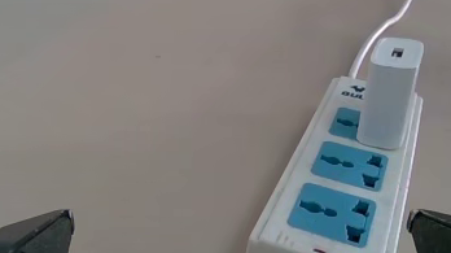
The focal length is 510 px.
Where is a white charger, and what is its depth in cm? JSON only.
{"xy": [392, 96], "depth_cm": 24.4}
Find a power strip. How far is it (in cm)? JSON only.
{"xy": [336, 201], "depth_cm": 22.4}
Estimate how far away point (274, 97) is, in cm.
37.0
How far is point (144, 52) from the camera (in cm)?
43.4
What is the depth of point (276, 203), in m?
0.226
